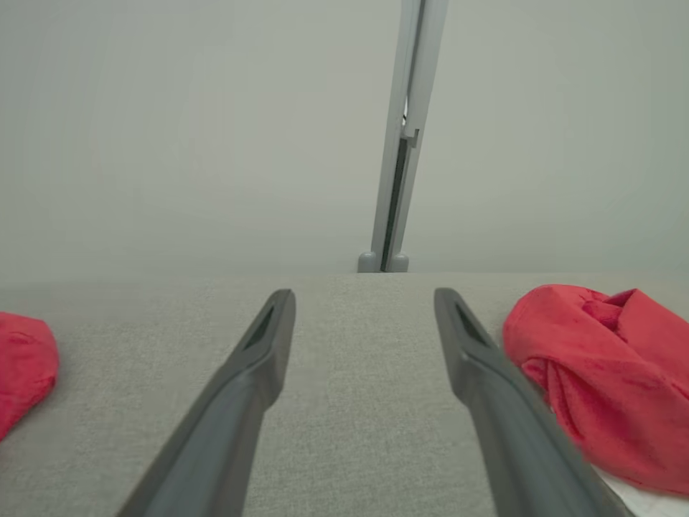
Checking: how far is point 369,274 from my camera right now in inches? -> 18.3in.
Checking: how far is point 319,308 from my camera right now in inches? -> 15.0in.
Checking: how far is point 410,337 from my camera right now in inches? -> 13.3in.
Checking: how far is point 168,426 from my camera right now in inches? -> 9.5in.
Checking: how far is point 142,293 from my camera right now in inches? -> 15.6in.
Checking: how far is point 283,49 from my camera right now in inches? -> 23.6in.
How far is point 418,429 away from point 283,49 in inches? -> 24.0in.
